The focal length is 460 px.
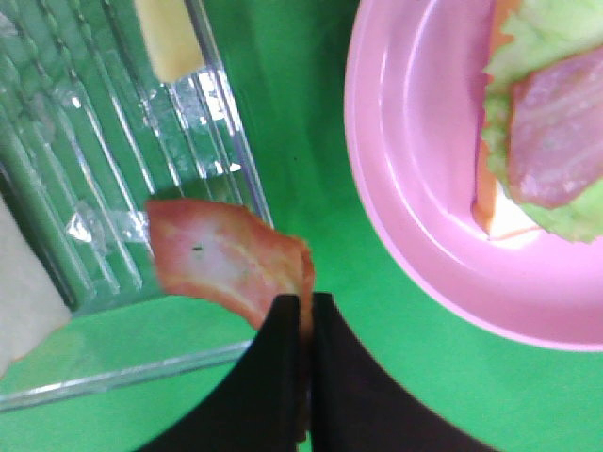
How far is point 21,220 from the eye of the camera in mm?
197

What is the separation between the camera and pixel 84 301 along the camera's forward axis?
8.35 inches

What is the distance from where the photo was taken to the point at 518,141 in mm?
156

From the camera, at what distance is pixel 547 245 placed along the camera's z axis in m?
0.20

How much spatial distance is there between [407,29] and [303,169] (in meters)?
0.07

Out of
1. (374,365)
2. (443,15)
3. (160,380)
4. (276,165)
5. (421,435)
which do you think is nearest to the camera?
(421,435)

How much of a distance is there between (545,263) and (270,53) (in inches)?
5.73

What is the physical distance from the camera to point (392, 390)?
0.248ft

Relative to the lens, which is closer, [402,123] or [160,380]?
[402,123]

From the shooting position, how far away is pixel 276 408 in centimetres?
7.0

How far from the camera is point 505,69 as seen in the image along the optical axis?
0.15 m

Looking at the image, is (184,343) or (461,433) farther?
(184,343)

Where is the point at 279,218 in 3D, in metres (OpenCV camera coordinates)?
(-0.009, 0.006, 0.199)

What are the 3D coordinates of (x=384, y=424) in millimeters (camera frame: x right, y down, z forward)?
(12, 31, 65)

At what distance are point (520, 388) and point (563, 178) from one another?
0.411 feet

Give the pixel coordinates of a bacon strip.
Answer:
(221, 260)

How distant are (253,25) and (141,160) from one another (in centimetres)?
6.9

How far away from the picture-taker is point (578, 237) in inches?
6.95
